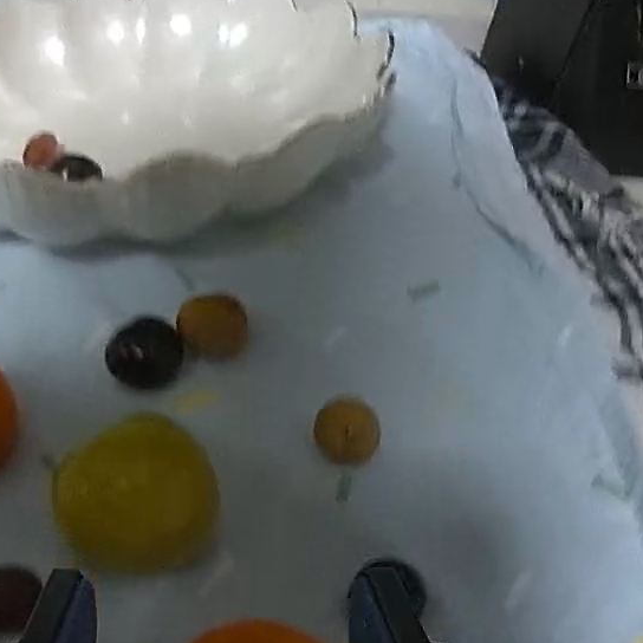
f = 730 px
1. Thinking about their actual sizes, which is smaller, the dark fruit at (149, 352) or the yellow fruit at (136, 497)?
dark fruit
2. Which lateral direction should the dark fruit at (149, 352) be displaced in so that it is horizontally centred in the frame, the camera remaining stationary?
right
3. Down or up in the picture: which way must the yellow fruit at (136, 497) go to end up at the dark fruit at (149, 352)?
up
